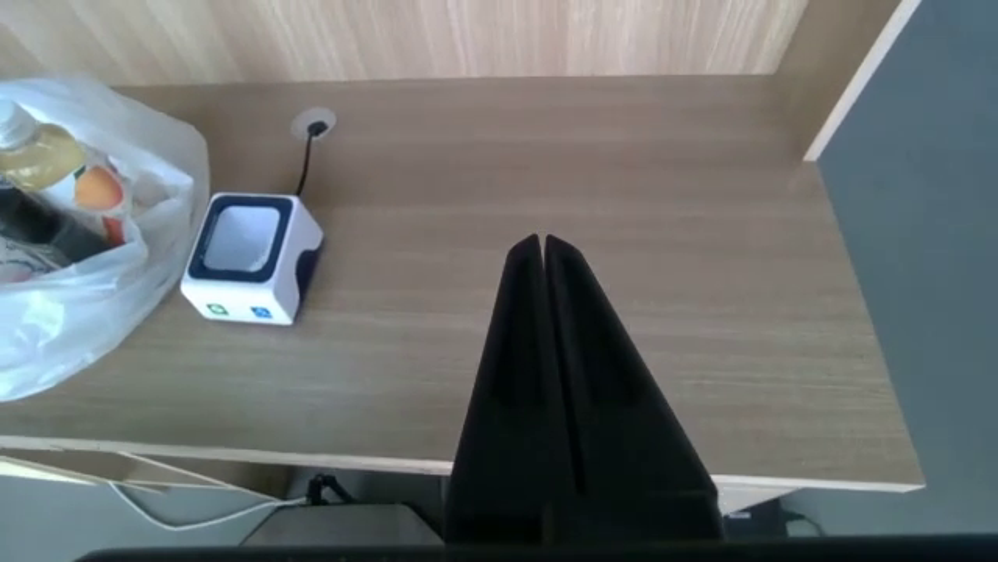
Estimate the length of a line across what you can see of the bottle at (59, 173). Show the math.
Physical size ≈ 6.0 cm
Endpoints: (46, 202), (76, 140)
Size in the image = √((76 − 46)² + (202 − 140)²) = 69 px
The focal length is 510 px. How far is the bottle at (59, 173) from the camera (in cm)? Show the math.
Depth = focal length × physical size / size in the image = 510 × 6.0 / 69 = 44.3 cm
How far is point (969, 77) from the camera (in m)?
1.637
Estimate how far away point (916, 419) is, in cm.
111.9
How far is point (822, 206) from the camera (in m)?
0.525
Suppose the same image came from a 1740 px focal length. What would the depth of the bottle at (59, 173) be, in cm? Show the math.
Depth = focal length × physical size / size in the image = 1740 × 6.0 / 69 = 151.3 cm
